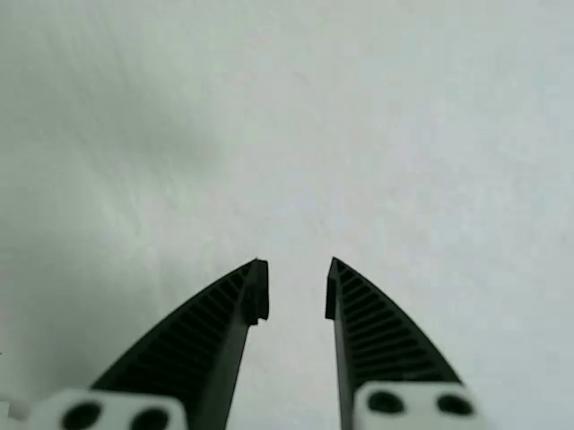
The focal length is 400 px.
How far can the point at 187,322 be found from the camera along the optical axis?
100 mm

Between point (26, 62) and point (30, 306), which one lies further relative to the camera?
point (30, 306)

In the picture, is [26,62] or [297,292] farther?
[297,292]

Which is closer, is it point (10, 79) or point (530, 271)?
point (10, 79)

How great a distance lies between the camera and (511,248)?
0.192m

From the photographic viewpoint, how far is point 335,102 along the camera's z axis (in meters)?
0.165

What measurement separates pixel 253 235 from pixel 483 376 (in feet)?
0.494

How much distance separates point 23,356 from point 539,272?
0.878 feet

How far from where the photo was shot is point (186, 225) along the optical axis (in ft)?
0.610

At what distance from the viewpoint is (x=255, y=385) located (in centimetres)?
22.4

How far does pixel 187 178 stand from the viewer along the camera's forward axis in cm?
17.7

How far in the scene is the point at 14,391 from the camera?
226 millimetres

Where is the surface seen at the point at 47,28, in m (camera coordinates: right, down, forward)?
(-0.090, -0.071, 0.153)

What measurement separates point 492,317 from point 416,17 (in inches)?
5.86

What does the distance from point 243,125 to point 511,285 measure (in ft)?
0.494

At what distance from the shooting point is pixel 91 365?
21.9 centimetres

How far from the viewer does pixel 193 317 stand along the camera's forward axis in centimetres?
10.1

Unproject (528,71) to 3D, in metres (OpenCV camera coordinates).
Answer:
(0.096, -0.057, 0.161)

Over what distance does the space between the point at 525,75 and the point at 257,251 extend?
5.28 inches

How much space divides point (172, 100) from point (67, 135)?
47mm

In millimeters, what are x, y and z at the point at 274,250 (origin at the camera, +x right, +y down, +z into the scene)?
(-5, 17, 192)
